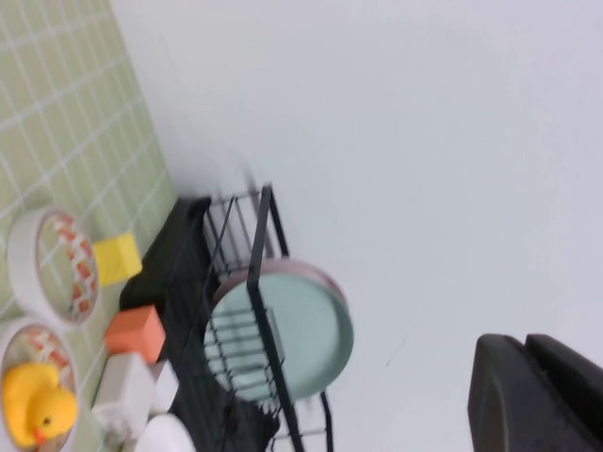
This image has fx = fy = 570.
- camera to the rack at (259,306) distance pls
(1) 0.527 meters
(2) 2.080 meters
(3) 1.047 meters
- 1
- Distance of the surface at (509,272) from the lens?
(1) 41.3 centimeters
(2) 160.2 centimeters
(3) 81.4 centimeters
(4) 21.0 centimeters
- 3
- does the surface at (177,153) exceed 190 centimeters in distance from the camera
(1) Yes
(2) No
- 2
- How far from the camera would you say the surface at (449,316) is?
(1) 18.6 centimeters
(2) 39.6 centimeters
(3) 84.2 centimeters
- 3
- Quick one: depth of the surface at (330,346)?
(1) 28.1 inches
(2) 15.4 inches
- 1
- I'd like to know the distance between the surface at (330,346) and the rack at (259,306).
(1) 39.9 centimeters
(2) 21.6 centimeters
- 2
